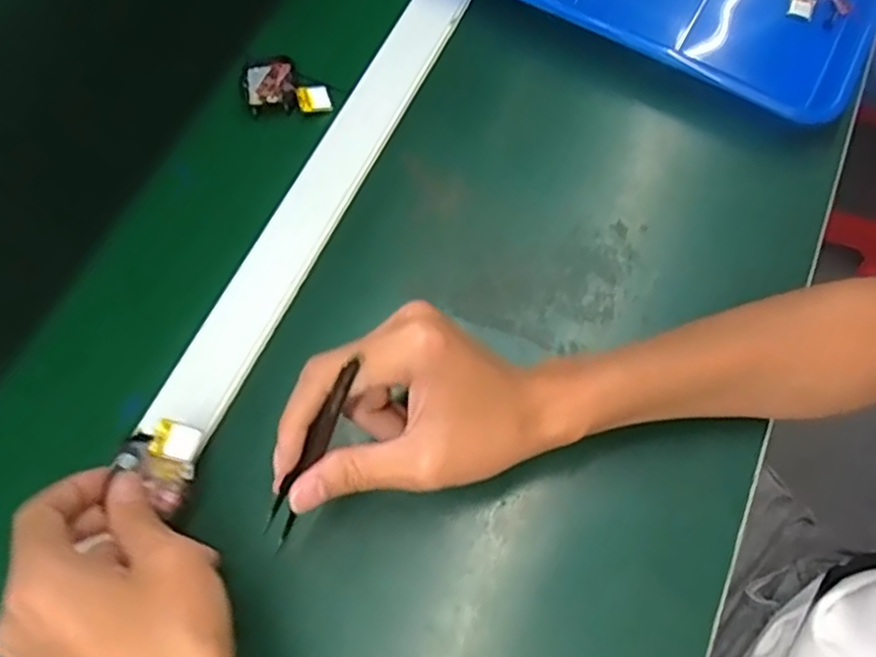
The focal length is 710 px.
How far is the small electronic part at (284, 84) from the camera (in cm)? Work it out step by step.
Edge pixels: (241, 86), (328, 87)
Real size ~ 6.3 cm
Size in the image = sqrt((328 - 241)**2 + (87 - 86)**2) = 87 px
Distance = focal length * real size / size in the image = 710 * 6.3 / 87 = 51.4 cm
